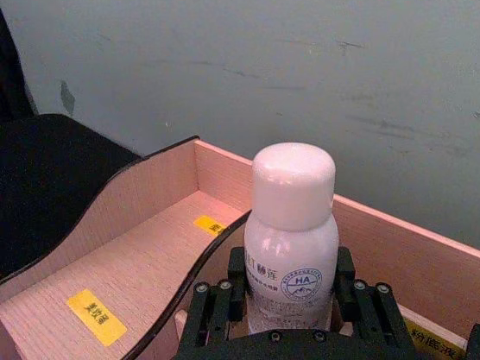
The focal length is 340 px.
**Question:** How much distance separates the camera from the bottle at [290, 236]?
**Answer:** about 12.8 cm

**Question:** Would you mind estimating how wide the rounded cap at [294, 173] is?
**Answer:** about 3.0 cm

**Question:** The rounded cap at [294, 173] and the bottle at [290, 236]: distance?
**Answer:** about 2.6 cm

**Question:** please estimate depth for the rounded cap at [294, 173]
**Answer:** about 12.0 cm

